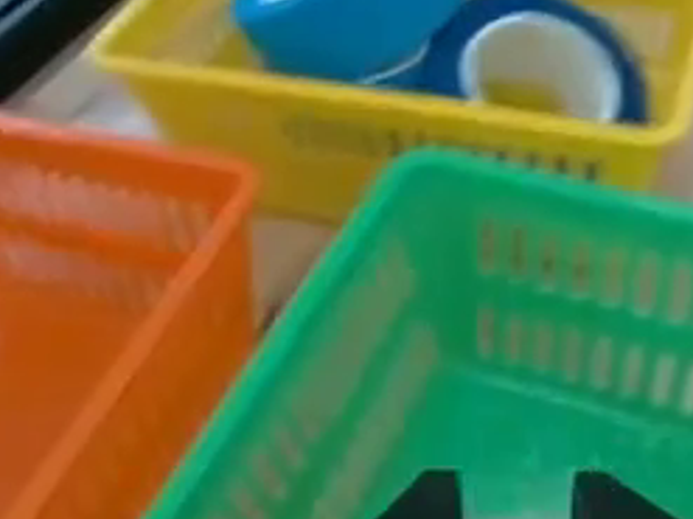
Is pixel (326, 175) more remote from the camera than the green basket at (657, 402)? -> Yes
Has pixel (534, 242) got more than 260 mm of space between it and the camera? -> No
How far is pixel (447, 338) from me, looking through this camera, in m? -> Around 0.217 m.
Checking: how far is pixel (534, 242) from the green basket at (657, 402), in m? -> Close to 0.048 m.
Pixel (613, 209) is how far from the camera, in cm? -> It's roughly 17.7 cm from the lens.
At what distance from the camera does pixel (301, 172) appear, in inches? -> Estimated at 9.8 in.
